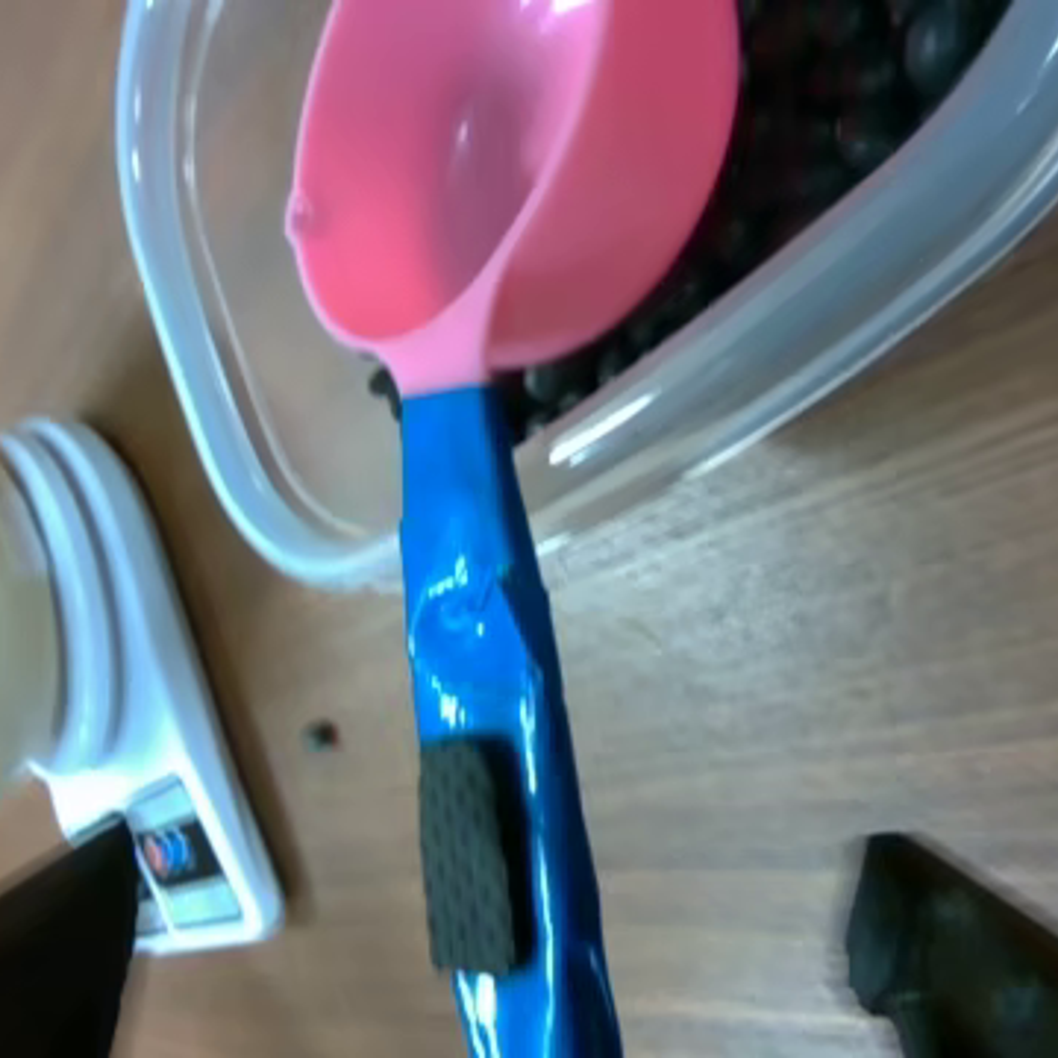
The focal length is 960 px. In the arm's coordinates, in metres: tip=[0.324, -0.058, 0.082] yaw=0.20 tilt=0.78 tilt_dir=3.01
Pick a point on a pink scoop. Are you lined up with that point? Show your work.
Pink scoop: pixel (515, 119)
Where the gripper would land if lowered vertically: (519, 871)
Offset right in the image ≈ -0.048 m
Offset up in the image ≈ 0.086 m
Image right, in the arm's axes = (cos(yaw), sin(yaw)) = (cos(0.20), sin(0.20)) = (0.980, 0.199)
Image up, in the arm's axes = (-sin(yaw), cos(yaw)) = (-0.199, 0.980)
Move = offset right × image right + offset up × image up = -0.048 × (0.980, 0.199) + 0.086 × (-0.199, 0.980) = (-0.064, 0.075) m
New position = tip + move = (0.324, -0.058) + (-0.064, 0.075) = (0.260, 0.017) m
Distance to move = √((-0.064)² + 0.075²) = 0.099 m
Lined up (within 0.02 m)? 0.099 ≥ 0.02, so no
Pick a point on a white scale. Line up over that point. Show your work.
White scale: pixel (139, 765)
Where the gripper would land if lowered vertically: (519, 871)
Offset right in the image ≈ -0.264 m
Offset up in the image ≈ -0.101 m (as if seen from straight overhead; perspective puts the point's pixel above the landing spot)
Image right, in the arm's axes = (cos(yaw), sin(yaw)) = (cos(0.20), sin(0.20)) = (0.980, 0.199)
Image up, in the arm's axes = (-sin(yaw), cos(yaw)) = (-0.199, 0.980)
Move = offset right × image right + offset up × image up = -0.264 × (0.980, 0.199) + (-0.101) × (-0.199, 0.980) = (-0.239, -0.152) m
New position = tip + move = (0.324, -0.058) + (-0.239, -0.152) = (0.085, -0.210) m
Distance to move = √((-0.239)² + (-0.152)²) = 0.283 m
Already lined up (within 0.02 m)? 0.283 ≥ 0.02, so no
